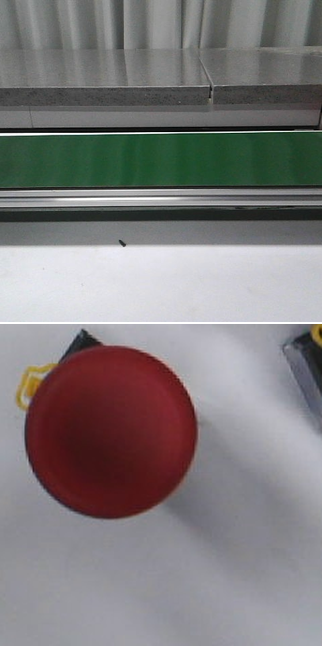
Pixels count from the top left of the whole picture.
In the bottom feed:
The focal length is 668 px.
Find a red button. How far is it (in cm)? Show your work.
Pixel: (112, 431)
Opposite edges: (56, 500), (165, 364)
Size in pixels = √((165 − 56)² + (500 − 364)²) = 174 px
Physical size ≈ 3.8 cm
Distance from the camera = focal length × physical size ÷ size in pixels = 668 × 3.8 ÷ 174 = 14.6 cm
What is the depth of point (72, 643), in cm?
22.8
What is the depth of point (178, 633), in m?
0.228
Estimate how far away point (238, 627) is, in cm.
22.8
